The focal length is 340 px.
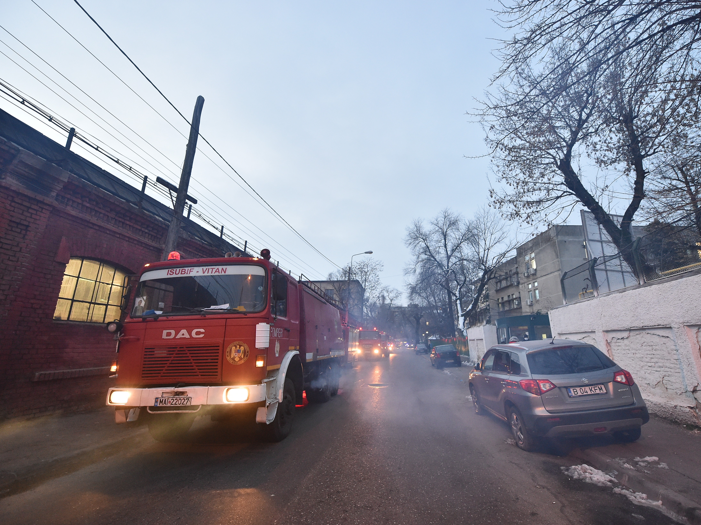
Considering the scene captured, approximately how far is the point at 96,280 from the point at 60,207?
1.88 m

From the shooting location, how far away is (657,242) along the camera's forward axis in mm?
6802

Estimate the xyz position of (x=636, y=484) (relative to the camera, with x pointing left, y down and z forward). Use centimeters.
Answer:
(-310, 240, 354)

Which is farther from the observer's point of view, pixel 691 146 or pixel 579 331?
pixel 579 331

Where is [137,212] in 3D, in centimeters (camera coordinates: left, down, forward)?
(552, -131, 917)

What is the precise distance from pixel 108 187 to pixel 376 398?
9177mm

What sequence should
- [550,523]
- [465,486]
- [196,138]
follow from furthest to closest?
[196,138], [465,486], [550,523]

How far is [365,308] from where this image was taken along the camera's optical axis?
55.0 meters

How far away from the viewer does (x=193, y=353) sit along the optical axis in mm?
4803

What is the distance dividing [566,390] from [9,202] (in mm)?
9652

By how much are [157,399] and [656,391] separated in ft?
28.3

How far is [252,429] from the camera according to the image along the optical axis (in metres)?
6.36

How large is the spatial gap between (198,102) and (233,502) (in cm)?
847

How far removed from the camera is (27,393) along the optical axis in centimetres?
655

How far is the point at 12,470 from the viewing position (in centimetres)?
444

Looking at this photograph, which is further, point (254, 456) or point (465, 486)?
point (254, 456)

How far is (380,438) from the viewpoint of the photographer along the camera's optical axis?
575 centimetres

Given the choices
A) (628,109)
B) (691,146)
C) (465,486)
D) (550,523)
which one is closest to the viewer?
(550,523)

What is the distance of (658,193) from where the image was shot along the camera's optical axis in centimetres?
420

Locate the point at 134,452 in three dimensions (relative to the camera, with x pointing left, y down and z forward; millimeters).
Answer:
(3299, 2916, 5399)

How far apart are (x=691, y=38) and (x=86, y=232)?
10869 mm

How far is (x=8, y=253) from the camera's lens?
637 centimetres

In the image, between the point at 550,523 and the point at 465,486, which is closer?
the point at 550,523
